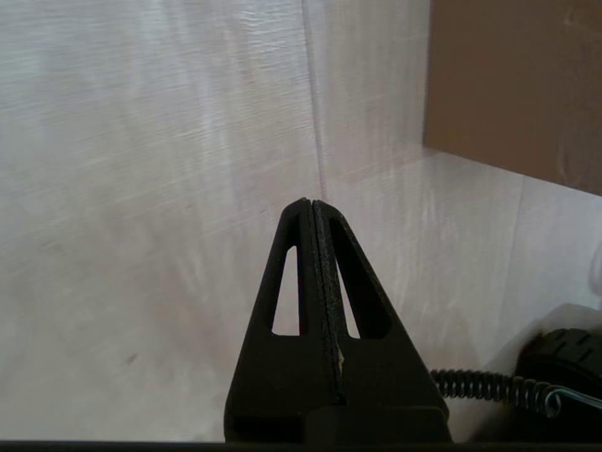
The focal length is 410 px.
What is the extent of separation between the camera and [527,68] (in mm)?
202

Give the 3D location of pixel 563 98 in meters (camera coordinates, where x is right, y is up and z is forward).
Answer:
(0.120, 0.058, 0.194)

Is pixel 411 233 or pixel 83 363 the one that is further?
pixel 411 233

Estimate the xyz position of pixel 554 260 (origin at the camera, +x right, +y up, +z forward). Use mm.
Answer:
(239, -33, 399)

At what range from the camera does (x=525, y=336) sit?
1.442 feet

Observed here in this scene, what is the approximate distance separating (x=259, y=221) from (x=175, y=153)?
0.057 m

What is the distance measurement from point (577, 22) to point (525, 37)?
2.1 cm

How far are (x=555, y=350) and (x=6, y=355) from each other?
1.585 feet

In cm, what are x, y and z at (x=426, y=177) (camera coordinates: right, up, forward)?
(7.8, 3.0, 26.3)

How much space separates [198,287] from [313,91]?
111mm

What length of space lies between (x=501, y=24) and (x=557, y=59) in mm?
32

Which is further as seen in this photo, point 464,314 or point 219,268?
point 464,314

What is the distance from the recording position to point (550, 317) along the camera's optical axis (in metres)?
0.452

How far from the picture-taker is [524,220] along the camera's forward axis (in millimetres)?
338

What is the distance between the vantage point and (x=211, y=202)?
0.625 ft

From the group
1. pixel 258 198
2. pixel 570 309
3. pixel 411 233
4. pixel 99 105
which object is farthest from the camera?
pixel 570 309

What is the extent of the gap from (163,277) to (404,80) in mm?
163

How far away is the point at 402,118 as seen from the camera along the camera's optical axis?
0.235 m

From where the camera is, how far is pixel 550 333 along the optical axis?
0.468 meters

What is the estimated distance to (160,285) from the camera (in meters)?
0.189

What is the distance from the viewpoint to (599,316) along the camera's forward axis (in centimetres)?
53.5

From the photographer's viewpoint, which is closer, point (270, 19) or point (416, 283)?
point (270, 19)

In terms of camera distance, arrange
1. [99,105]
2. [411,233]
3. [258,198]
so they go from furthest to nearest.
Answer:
1. [411,233]
2. [258,198]
3. [99,105]
